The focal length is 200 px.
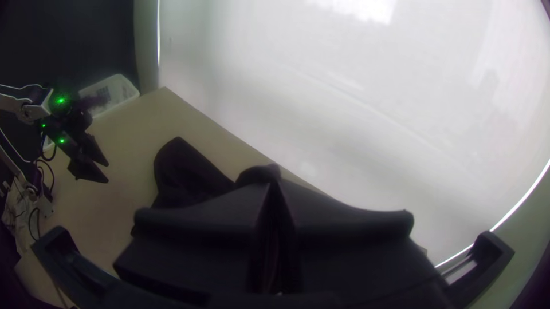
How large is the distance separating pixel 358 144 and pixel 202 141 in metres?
0.473

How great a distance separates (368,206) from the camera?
0.601 metres

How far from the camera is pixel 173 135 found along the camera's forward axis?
580 millimetres

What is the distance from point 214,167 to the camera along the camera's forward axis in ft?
1.709

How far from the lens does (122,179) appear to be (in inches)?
16.06

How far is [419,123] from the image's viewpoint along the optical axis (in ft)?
1.313

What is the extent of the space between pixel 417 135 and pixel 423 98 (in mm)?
101

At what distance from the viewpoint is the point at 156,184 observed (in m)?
0.433

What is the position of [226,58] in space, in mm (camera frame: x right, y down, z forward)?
(-183, -270, 680)

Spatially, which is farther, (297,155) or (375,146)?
(297,155)

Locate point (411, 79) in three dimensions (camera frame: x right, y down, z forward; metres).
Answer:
(0.319, -0.123, 0.371)

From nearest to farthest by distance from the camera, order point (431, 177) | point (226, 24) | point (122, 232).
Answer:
point (122, 232)
point (431, 177)
point (226, 24)

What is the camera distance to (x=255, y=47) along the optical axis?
58.6cm

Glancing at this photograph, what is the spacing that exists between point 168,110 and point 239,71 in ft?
1.019

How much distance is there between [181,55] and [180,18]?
0.188m

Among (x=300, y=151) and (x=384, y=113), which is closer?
(x=384, y=113)

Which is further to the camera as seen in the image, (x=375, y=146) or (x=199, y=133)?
(x=199, y=133)

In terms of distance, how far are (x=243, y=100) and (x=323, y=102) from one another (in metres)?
0.317

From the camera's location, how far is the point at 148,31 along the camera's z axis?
0.983m

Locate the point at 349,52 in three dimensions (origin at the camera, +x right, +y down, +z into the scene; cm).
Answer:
(18.3, -19.5, 43.4)

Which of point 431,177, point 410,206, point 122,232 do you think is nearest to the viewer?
point 122,232

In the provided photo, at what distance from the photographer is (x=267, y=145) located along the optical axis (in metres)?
0.754

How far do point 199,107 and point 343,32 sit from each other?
76.0 centimetres
